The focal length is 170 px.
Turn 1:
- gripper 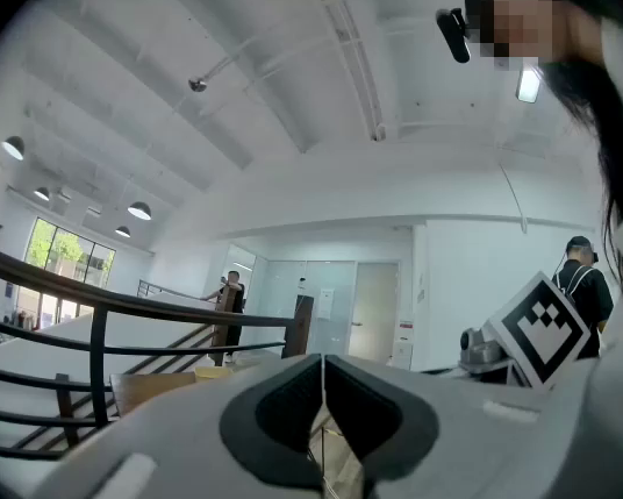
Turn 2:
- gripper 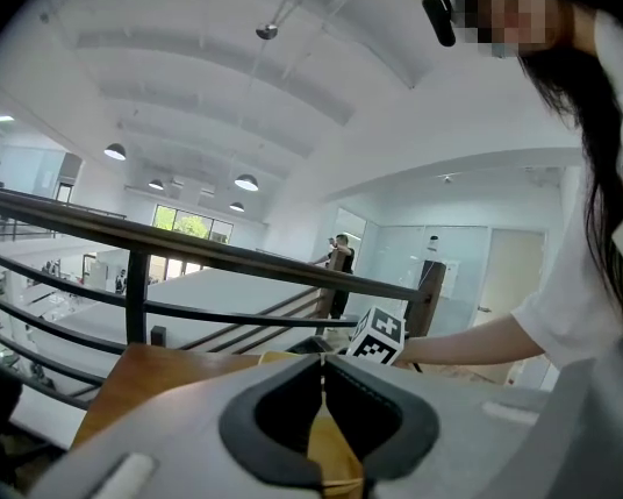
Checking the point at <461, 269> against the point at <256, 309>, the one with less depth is the point at <256, 309>.
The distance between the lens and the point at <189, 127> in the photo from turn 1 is 2.39 m.
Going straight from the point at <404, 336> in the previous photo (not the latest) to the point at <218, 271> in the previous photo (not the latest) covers 3.57 m.
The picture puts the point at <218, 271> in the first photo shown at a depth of 3.30 m.
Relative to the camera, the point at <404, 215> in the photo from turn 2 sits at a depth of 3.39 m.
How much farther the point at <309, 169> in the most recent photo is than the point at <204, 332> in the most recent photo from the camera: 1.90 m.
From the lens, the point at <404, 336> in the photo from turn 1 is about 2.30 m away.
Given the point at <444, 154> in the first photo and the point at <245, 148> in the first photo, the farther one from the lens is the point at <245, 148> in the first photo.
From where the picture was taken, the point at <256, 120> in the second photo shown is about 3.04 m away.
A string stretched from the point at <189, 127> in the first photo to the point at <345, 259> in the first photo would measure 3.87 m.
